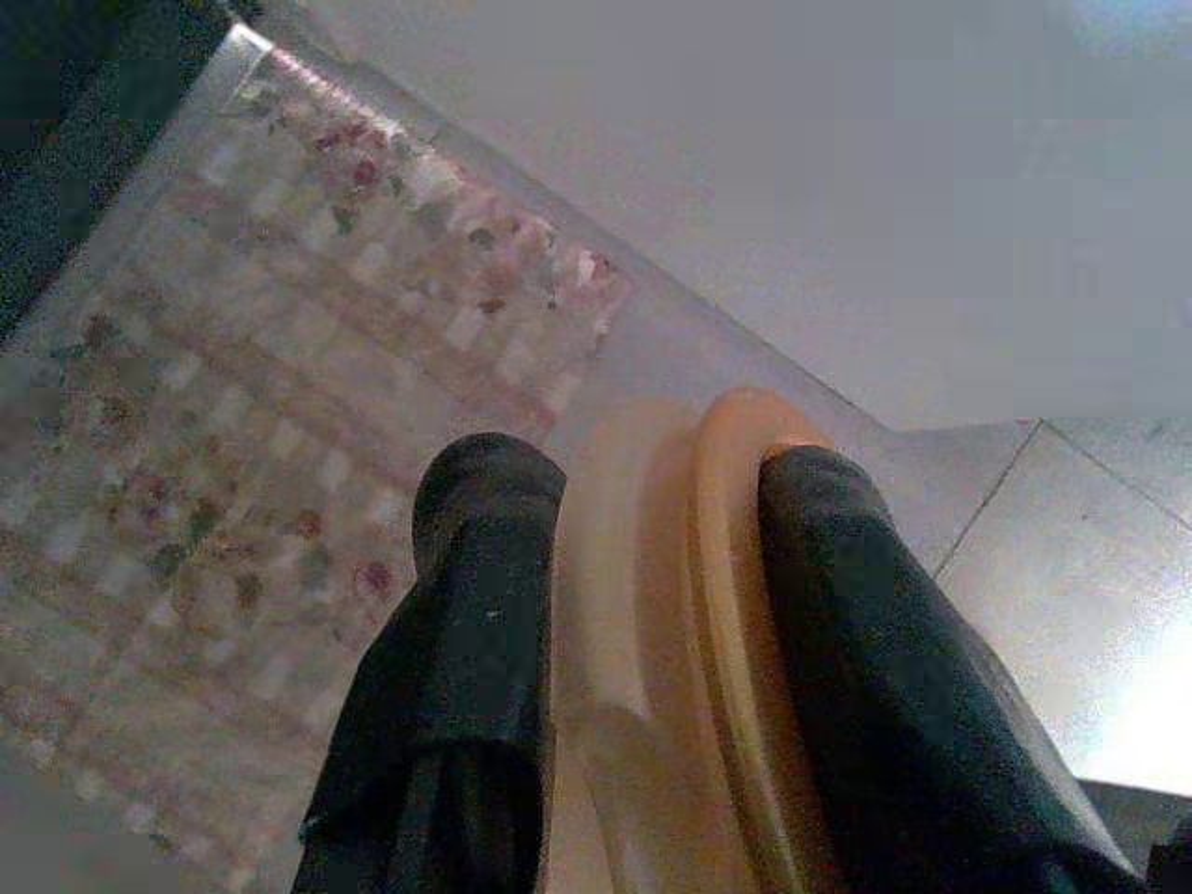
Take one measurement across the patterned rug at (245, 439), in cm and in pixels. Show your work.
Real size ≈ 64.6 cm
Edges: (40, 764), (431, 147)
Size in the image = √((431 − 40)² + (764 − 147)²) = 730 px
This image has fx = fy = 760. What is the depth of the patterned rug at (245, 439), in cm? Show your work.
Distance = focal length × real size / size in the image = 760 × 64.6 / 730 = 67.3 cm
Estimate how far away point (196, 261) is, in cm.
66.7
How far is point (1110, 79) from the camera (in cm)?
21.0
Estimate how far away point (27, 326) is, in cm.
66.5
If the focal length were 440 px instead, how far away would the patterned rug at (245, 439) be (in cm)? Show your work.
Distance = focal length × real size / size in the image = 440 × 64.6 / 730 = 38.9 cm
